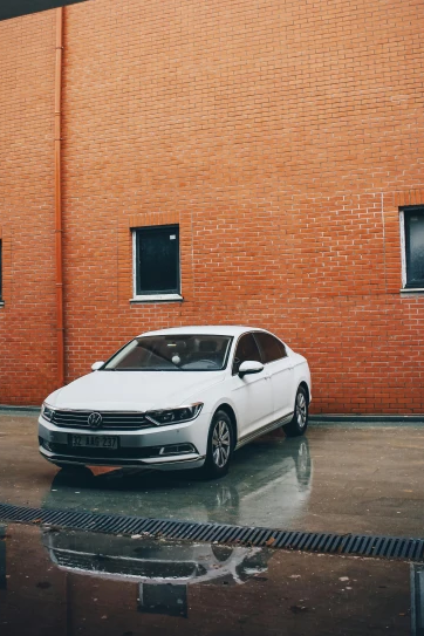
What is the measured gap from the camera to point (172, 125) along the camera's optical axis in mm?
12904

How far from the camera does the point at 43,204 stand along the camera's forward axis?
547 inches

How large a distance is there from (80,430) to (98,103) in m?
7.77

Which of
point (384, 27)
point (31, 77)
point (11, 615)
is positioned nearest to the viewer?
point (11, 615)

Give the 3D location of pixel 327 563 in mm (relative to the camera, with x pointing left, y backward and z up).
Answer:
(-765, -5210, -1626)

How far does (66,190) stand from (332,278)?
511 cm

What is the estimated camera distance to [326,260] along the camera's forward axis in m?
12.0

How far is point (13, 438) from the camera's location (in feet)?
35.5

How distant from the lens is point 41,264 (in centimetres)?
1395

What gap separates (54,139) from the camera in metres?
13.7

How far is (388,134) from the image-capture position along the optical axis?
11634 mm

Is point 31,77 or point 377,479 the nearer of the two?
point 377,479

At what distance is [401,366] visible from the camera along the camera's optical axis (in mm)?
11663

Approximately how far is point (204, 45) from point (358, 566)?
9.90m

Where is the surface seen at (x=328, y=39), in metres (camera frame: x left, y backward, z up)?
(-1.85, -12.00, 4.43)

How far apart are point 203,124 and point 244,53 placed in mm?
1347

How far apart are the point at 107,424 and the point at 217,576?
2.73 m

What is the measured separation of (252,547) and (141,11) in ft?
34.5

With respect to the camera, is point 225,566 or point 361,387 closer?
point 225,566

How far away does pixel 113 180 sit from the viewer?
13.4m

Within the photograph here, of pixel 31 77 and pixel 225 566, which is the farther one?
pixel 31 77

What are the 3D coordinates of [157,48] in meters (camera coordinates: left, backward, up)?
(0.95, -13.11, 4.68)

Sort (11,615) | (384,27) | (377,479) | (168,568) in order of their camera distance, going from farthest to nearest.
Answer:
(384,27) > (377,479) > (168,568) > (11,615)
